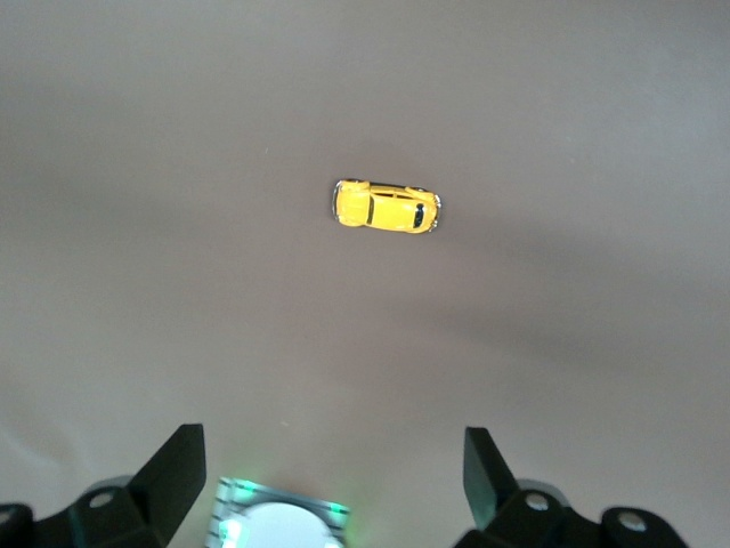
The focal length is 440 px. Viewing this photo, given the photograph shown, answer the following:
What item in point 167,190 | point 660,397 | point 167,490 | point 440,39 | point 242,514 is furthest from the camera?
point 242,514

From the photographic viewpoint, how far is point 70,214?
49.9 cm

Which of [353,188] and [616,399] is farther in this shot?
[616,399]

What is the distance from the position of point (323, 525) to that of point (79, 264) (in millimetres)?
507

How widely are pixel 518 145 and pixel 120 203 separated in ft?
1.432

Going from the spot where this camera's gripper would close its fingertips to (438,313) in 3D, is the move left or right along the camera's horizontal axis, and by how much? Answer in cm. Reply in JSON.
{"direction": "right", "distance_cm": 9.5}

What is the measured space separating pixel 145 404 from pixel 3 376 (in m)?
0.193

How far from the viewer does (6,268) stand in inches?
20.84

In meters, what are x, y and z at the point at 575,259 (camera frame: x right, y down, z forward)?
(0.232, -0.018, 0.492)

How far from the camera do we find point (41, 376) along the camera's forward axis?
58.9 cm

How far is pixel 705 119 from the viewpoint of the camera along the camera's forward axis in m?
0.430

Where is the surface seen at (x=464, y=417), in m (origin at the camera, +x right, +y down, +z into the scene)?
(0.128, 0.187, 0.582)

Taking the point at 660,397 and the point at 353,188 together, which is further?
the point at 660,397

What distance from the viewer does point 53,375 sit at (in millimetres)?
588

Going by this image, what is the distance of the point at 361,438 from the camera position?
604 mm

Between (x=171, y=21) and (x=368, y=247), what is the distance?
0.968 feet

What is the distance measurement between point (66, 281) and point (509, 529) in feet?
1.945

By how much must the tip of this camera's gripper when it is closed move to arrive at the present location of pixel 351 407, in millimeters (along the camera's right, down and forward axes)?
(-10, 114, 421)

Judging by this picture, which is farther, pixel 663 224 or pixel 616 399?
pixel 616 399

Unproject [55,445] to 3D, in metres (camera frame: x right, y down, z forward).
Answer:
(-0.456, 0.248, 0.637)

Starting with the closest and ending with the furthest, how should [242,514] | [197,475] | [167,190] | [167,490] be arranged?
[167,490] → [197,475] → [167,190] → [242,514]

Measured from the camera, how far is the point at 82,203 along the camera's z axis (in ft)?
1.620

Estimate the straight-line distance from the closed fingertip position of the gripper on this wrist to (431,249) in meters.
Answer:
0.354

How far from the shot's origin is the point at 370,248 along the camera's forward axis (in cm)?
49.9

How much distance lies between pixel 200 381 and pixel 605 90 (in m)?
0.575

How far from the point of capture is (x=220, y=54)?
42.9cm

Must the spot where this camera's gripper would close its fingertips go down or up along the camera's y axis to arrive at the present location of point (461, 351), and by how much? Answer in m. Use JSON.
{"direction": "down", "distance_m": 0.033}
